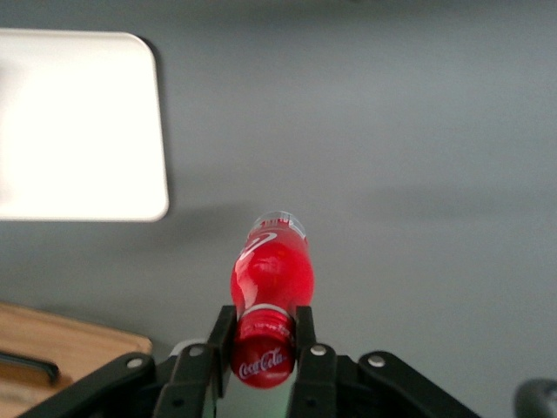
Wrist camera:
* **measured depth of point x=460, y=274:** 58.0 centimetres
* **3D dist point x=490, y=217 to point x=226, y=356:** 55.6 centimetres
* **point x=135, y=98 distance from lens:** 45.8 centimetres
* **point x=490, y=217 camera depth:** 54.5 centimetres
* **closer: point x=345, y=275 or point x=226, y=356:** point x=226, y=356
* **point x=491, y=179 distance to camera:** 52.4 centimetres
